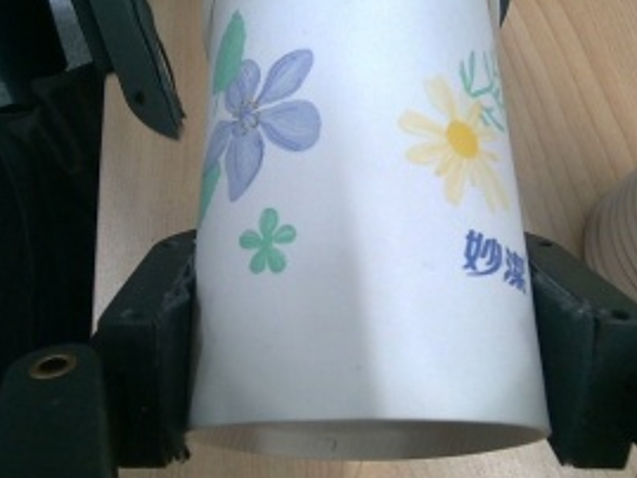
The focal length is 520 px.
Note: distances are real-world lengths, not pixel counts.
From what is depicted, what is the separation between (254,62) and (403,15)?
0.023m

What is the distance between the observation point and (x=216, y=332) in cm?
7.1

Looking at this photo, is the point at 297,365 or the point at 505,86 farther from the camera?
the point at 505,86

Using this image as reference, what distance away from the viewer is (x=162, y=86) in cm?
12.5

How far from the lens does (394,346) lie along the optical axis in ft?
0.205

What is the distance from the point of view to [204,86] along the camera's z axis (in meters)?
0.238

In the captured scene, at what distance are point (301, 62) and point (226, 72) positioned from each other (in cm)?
1.4

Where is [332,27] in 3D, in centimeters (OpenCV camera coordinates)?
(0.2, -3.1, 7.4)

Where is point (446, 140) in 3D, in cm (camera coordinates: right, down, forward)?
(1.8, -1.4, 7.3)

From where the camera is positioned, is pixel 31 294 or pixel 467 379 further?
pixel 31 294

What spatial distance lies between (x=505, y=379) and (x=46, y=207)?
290mm

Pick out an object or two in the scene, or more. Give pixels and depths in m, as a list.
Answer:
- pale woodgrain tabletop [607,60]: 0.244 m
- white paper cup [361,190]: 0.068 m

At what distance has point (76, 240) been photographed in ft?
0.964

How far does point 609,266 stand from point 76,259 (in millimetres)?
262

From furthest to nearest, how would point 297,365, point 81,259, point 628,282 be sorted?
point 81,259 → point 628,282 → point 297,365

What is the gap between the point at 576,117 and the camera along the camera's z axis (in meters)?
0.231

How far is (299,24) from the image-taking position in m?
0.076

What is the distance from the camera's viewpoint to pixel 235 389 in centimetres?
6.6
